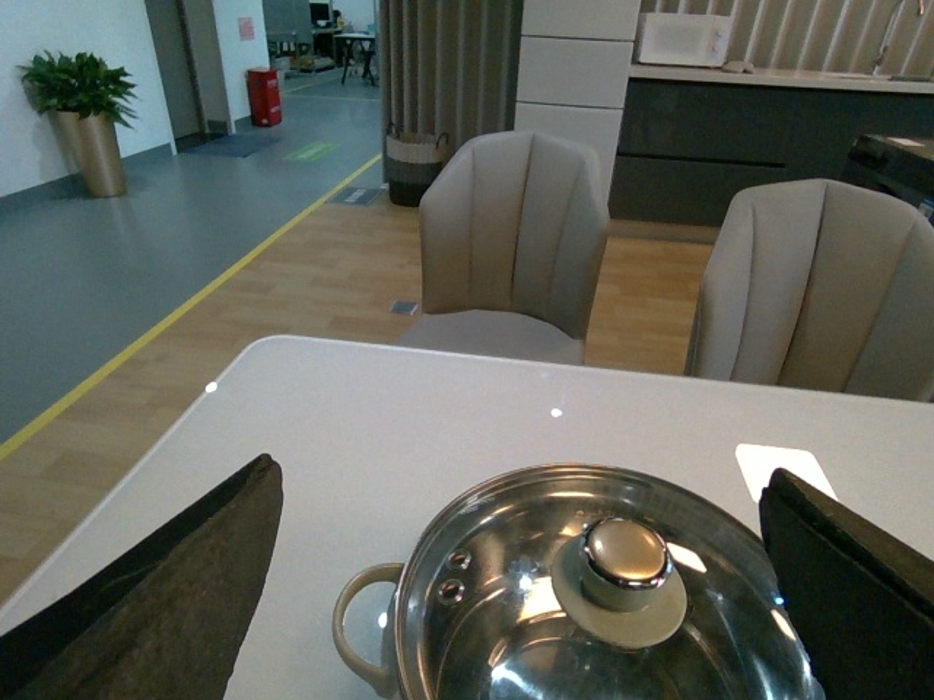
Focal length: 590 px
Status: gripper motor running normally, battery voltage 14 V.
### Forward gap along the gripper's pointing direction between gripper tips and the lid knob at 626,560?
About 12.0 cm

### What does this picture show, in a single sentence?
It shows a gripper's two dark fingers around a lidded pot on a white table, with chairs and a kitchen area in the background.

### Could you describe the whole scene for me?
A pot with a shiny lid sits on a white table, with two dark gripper fingers reaching in from either side. Two beige-grey padded chairs stand on the far side of the table, on a wood-look floor. Behind them are a kitchen counter with a white microwave and a blue-grey walkway with a potted plant.

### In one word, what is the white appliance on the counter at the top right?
Microwave

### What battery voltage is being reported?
The reported battery voltage is 14 V.

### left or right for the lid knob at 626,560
Right

